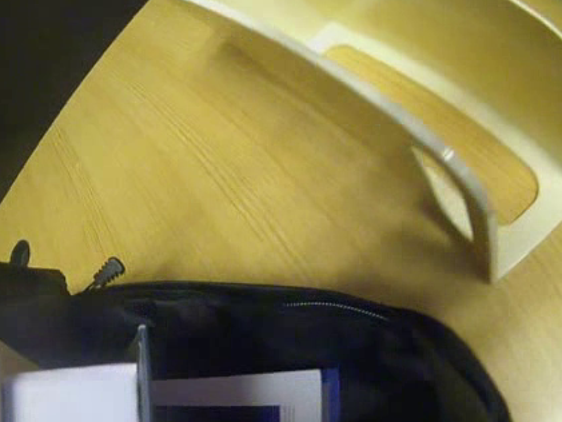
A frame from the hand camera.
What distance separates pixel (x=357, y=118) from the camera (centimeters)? Approximately 29.0 centimeters
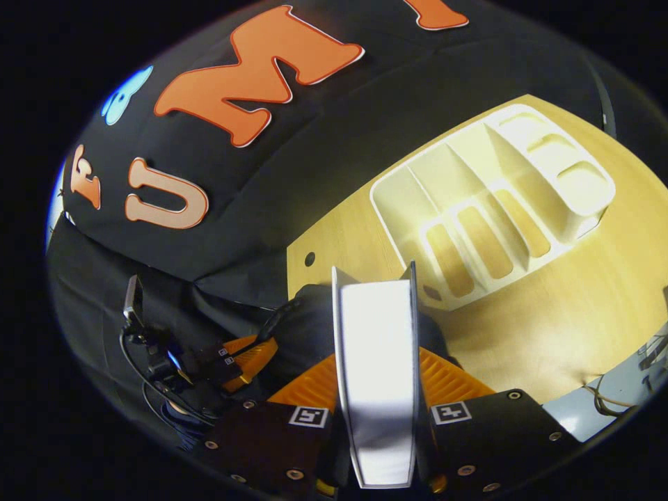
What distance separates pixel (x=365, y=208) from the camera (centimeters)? Approximately 64.3 centimeters
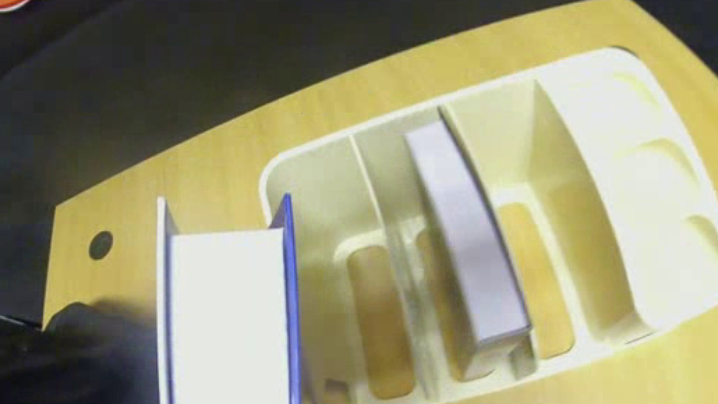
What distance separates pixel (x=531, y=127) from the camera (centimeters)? Approximately 39.0 centimeters
